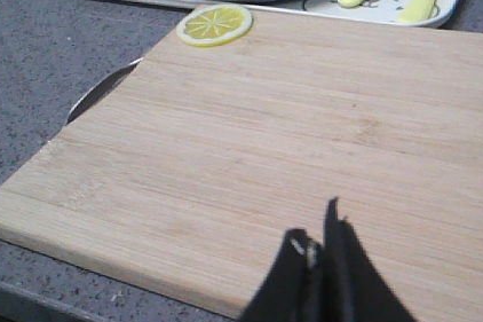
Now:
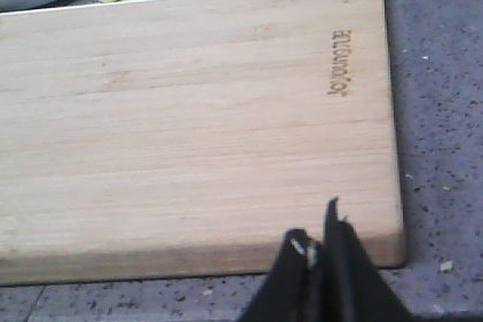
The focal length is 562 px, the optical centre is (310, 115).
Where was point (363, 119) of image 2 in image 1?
out of view
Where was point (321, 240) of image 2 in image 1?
on the gripper
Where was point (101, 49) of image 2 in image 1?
[350, 84]
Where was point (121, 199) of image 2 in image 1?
hidden
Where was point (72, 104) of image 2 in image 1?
[330, 152]
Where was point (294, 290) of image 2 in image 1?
on the gripper
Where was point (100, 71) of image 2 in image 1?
[351, 114]
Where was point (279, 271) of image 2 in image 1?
on the gripper
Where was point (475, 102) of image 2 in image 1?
out of view
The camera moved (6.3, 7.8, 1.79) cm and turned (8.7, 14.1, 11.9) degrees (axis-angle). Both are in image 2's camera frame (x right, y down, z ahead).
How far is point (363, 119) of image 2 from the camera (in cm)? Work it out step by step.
In image 1: out of view, so can't triangulate
Estimated depth: about 23.4 cm
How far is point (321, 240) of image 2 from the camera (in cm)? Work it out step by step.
In image 1: it moves with the camera, so can't triangulate
Estimated depth: about 10.5 cm
